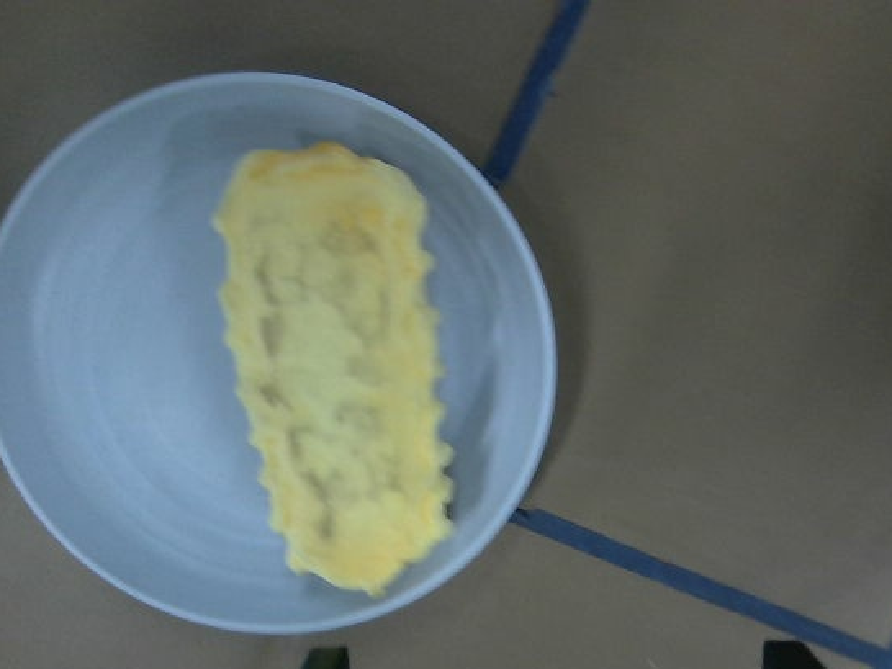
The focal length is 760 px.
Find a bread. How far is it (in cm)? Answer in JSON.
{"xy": [337, 444], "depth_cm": 24.9}
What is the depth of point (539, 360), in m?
0.271
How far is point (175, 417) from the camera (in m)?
0.291
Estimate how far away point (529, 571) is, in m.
0.313
